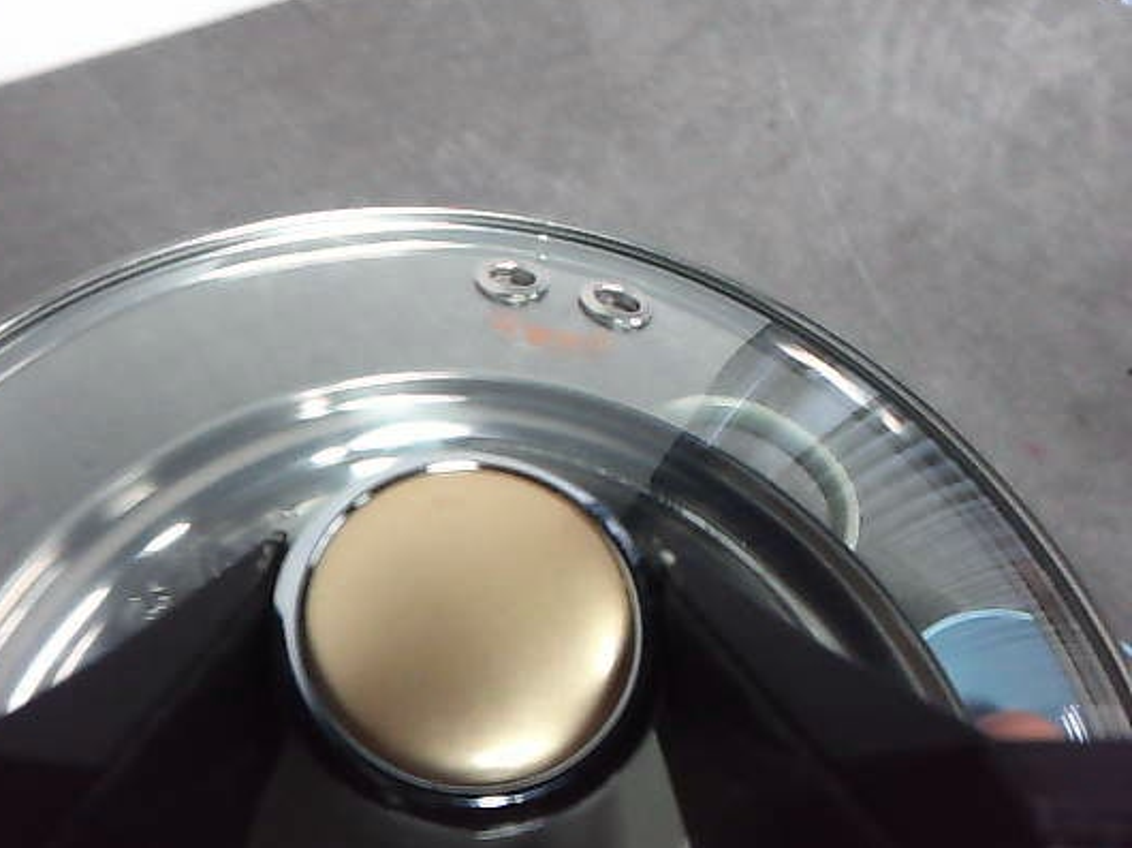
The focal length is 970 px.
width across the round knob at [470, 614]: 36 millimetres
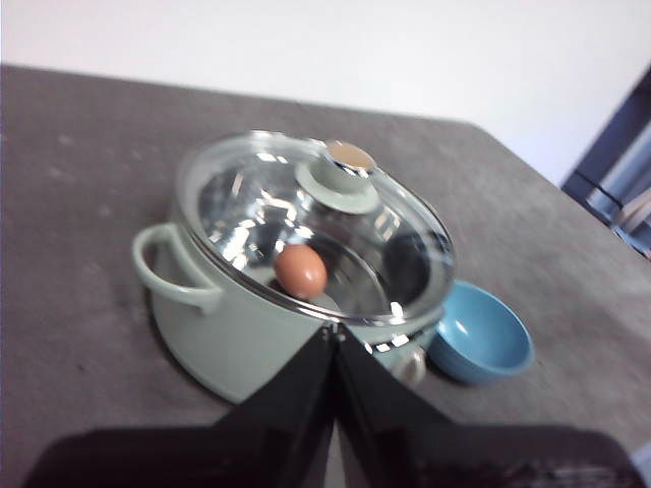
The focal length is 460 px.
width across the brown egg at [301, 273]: 50 millimetres
